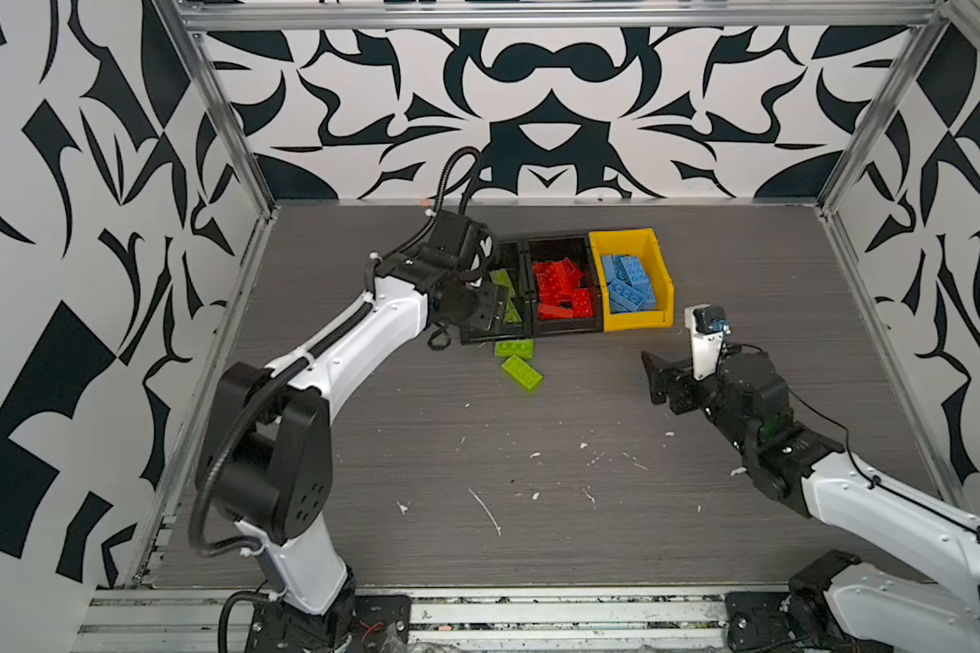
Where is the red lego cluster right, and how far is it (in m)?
(562, 294), 1.045 m
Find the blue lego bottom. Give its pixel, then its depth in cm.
(632, 288), 105.1 cm
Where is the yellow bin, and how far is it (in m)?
(641, 243), 1.107 m
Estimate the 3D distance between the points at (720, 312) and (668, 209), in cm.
58.1
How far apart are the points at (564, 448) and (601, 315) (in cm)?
23.0
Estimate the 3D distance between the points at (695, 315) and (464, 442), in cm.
40.6
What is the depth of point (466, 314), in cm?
78.3
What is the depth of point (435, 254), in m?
0.710
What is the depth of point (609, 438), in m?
0.919
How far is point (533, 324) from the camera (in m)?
0.995
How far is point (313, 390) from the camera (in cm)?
48.4
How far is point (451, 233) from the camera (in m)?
0.715
